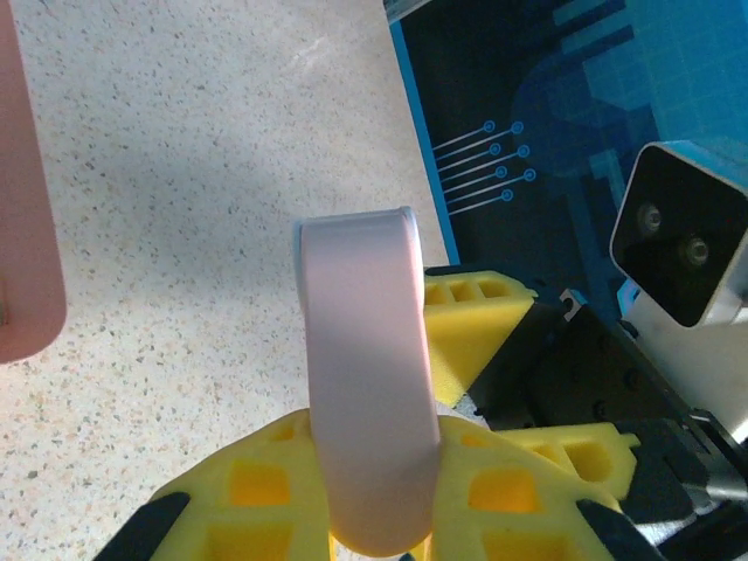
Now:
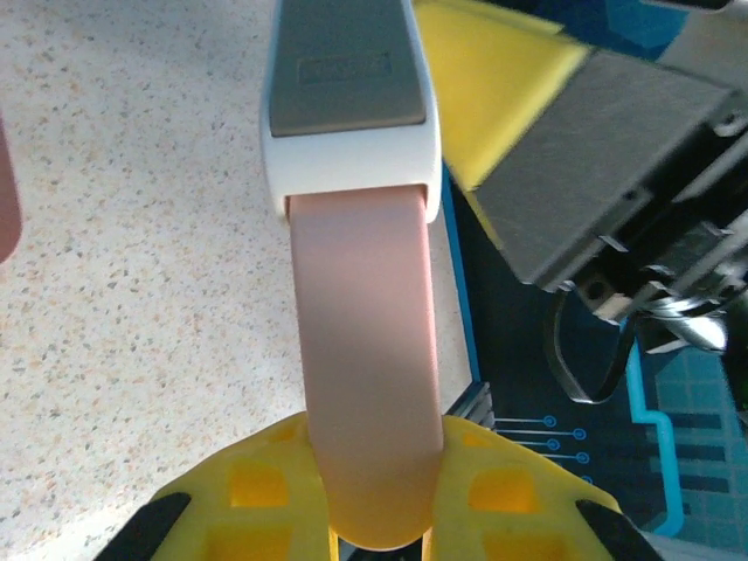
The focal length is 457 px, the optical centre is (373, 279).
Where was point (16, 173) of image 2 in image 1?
[61, 265]
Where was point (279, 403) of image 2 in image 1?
hidden
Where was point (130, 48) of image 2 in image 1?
[157, 151]
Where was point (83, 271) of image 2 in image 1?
[115, 348]
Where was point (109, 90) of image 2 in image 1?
[139, 188]
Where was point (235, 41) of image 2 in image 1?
[248, 135]
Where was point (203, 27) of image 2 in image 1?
[220, 127]
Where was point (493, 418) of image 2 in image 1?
hidden
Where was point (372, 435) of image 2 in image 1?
moved
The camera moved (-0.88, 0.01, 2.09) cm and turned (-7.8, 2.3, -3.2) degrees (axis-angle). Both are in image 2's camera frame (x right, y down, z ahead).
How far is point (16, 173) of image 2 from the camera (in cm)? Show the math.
Match in image 1: (61, 265)
Lens distortion: small
With the camera's turn undone = (61, 265) rotated by (7.8, -2.3, 3.2) degrees = (31, 182)
Shift in x = 31 - 16 = 15 px
Pixels from centre = 31 - 373 = -342 px
Depth = (focal length · move right - pixels from centre · move ahead) / shift = (457 · (-0.88) - (-342) · 2.09) / 15 = (-402.16 - (-714.78)) / 15 = 312.62 / 15 = 20.8 cm
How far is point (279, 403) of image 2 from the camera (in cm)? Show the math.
Match in image 1: hidden, so can't triangulate
Estimated depth ≈ 32.5 cm
